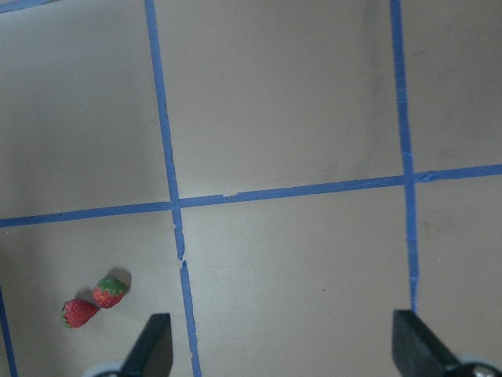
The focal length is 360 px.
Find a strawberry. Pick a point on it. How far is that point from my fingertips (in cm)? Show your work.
Where the fingertips would meet: pixel (279, 320), depth ~ 16.0 cm
Strawberry: pixel (77, 312), depth ~ 40.2 cm
Forward = object depth - fingertip depth = 40.2 - 16.0 = 24.2 cm
Right of the fingertips ~ -20.5 cm
Down from the fingertips ~ 7.8 cm
Straight-line distance = sqrt(forward**2 + right**2 + down**2) = sqrt(24.2**2 + (-20.5)**2 + 7.8**2) = 32.7 cm
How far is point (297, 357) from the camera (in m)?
0.401
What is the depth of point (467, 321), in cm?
37.3
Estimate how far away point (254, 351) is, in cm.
40.7
